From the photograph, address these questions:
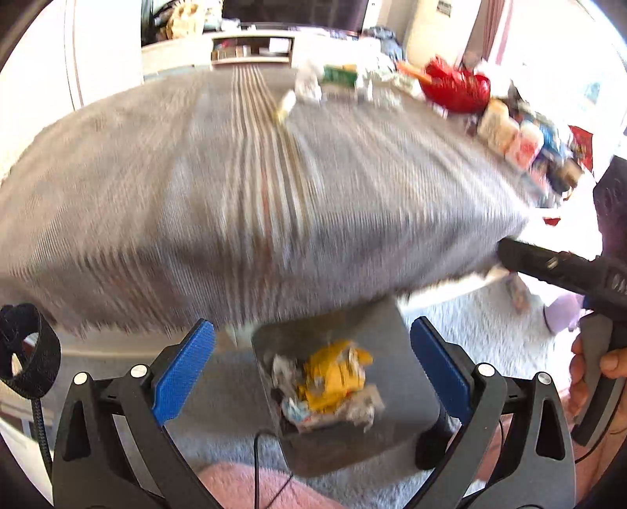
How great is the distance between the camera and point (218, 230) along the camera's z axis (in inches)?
5.54

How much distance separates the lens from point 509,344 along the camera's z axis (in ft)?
1.746

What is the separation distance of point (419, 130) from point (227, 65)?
1.527m

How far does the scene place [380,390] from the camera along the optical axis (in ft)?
1.065

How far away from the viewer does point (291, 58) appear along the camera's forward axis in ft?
3.731

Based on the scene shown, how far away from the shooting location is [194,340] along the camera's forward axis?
0.089 m

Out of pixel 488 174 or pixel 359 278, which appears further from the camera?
pixel 488 174

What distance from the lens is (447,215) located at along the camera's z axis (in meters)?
0.192

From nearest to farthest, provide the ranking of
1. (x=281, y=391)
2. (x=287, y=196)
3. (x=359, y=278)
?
1. (x=287, y=196)
2. (x=359, y=278)
3. (x=281, y=391)

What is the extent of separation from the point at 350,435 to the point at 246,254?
316mm

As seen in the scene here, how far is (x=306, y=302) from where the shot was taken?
9.59 inches

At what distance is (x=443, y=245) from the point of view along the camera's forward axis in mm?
228

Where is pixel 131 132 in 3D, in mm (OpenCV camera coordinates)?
(-223, -146, 204)

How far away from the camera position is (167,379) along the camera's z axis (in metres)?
0.062

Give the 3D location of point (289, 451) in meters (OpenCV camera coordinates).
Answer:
(-0.037, 0.297, 0.267)

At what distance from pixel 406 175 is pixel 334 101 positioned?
199 millimetres

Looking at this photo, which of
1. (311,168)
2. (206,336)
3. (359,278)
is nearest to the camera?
(206,336)

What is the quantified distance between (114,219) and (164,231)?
0.052 meters

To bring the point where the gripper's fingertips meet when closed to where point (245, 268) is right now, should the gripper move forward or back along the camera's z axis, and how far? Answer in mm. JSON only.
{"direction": "forward", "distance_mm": 34}

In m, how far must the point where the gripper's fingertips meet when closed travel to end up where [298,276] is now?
0.066

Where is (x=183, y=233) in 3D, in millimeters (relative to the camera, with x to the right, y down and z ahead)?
(-82, -12, 135)

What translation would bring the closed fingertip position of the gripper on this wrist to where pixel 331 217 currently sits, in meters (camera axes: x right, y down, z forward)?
(0.012, -0.058, 0.032)

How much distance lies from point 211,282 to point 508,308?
887mm

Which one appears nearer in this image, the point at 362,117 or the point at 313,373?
the point at 362,117

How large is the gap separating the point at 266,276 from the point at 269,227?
0.154ft

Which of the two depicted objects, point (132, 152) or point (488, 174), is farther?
point (488, 174)

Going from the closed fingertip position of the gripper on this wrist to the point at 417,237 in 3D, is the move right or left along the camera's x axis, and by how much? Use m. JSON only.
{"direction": "right", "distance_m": 0.091}
